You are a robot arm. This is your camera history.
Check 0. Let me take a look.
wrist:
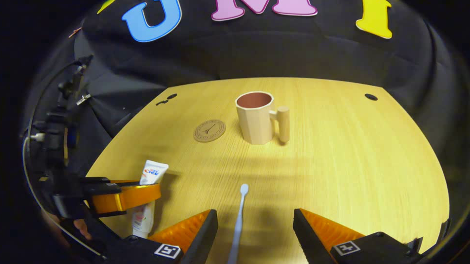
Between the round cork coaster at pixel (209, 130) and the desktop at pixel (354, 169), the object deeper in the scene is the round cork coaster.
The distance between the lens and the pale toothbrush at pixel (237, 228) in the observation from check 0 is one hundred ninety-one millimetres.
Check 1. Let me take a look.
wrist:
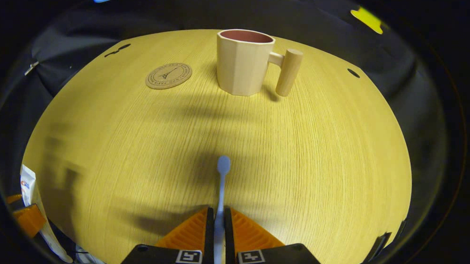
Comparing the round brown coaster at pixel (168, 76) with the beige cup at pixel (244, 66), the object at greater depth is the round brown coaster.
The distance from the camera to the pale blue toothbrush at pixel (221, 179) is one hundred forty-five millimetres.
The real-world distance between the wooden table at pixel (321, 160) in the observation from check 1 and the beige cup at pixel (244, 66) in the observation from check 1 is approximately one hundred sixty-seven millimetres.
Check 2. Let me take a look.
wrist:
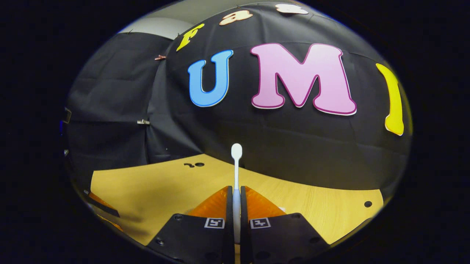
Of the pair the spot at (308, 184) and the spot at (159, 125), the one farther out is the spot at (159, 125).
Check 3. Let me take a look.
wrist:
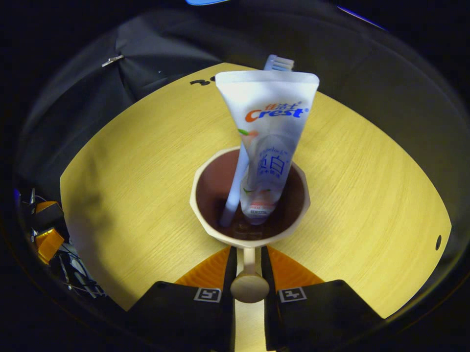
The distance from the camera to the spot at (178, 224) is two hundred two millimetres.
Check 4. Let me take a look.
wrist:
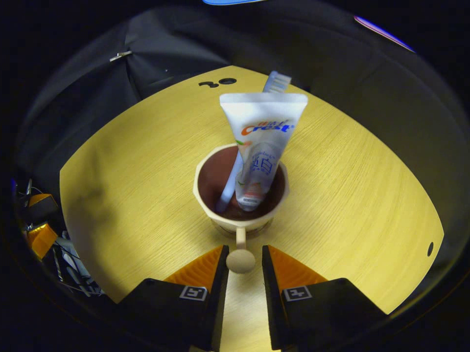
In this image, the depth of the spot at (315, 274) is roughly seventy-five millimetres.
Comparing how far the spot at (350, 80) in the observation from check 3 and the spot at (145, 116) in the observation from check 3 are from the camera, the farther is the spot at (145, 116) in the observation from check 3.
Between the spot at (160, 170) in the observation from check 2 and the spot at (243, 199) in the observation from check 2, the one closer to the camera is the spot at (243, 199) in the observation from check 2.
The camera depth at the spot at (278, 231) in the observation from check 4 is two hundred twenty-eight millimetres.
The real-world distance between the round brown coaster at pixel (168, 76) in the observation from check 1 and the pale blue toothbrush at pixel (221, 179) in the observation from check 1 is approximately two hundred twenty-five millimetres.
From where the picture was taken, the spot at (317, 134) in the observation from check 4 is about three hundred thirty-three millimetres away.
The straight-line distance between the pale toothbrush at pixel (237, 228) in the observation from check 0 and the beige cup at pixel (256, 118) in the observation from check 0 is two hundred fifteen millimetres.
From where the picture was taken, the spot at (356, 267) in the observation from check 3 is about one hundred thirty-three millimetres away.
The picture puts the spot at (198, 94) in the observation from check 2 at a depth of five hundred fifty-eight millimetres.
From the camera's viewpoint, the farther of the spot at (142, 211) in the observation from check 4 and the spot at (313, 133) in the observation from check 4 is the spot at (313, 133) in the observation from check 4.
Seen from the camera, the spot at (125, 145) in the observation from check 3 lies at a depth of three hundred four millimetres.
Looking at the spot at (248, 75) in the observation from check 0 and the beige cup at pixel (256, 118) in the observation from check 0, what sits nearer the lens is the beige cup at pixel (256, 118) in the observation from check 0.
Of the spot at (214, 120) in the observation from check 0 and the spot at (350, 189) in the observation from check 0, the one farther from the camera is the spot at (214, 120) in the observation from check 0.
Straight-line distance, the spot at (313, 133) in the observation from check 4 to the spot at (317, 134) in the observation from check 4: twelve millimetres.
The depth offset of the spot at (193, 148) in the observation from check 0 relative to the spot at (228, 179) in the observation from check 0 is ninety millimetres.
